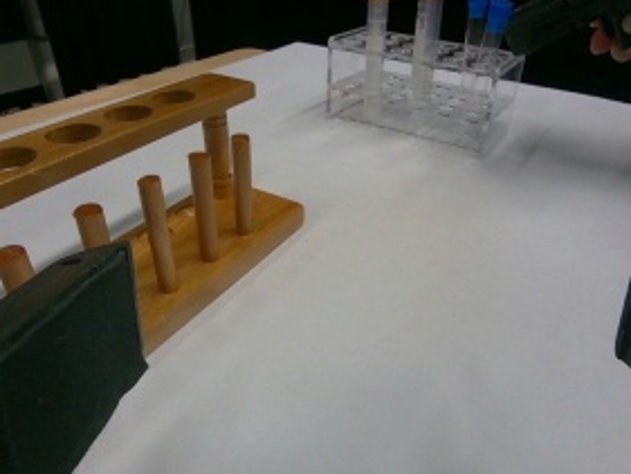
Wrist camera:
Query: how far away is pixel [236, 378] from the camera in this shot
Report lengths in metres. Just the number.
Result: 0.210
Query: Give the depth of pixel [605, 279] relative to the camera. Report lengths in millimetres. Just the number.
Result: 269
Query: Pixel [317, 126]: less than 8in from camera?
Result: no
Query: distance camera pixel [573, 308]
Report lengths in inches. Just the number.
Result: 9.8
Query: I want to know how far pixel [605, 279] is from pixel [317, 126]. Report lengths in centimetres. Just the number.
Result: 27.6
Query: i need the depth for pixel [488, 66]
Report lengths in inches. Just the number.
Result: 15.0
